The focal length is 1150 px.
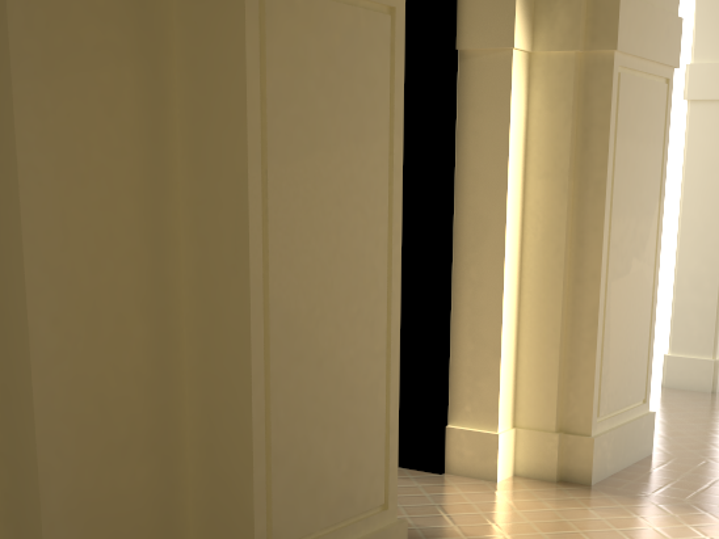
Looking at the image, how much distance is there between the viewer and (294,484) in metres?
6.29

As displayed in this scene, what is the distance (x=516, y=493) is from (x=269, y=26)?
192 inches

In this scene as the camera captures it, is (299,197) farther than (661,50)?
No

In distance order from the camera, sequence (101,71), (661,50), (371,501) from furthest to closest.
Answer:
(661,50), (371,501), (101,71)

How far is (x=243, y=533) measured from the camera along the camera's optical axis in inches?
239

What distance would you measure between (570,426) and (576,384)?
1.24ft

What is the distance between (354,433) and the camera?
266 inches

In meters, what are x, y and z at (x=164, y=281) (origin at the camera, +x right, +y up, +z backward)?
(-0.99, -0.07, -6.08)

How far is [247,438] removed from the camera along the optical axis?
19.7 feet

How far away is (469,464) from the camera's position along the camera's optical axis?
993 centimetres

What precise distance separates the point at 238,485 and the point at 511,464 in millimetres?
4420

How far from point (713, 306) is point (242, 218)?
32.1 ft

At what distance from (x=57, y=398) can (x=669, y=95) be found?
22.8 feet

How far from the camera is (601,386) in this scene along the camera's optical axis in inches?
387

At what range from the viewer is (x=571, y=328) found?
9807 mm

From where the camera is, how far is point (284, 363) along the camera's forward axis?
618 cm

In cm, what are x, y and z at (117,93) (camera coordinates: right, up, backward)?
(-113, 80, -579)

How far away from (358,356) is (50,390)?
1.91m

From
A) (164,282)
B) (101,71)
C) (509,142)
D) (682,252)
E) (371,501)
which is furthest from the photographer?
(682,252)

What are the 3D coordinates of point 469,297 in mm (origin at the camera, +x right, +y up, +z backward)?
(934, -232, -9906)

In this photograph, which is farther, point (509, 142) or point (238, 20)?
point (509, 142)

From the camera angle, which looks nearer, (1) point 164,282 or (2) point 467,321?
(1) point 164,282

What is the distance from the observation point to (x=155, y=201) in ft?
19.7
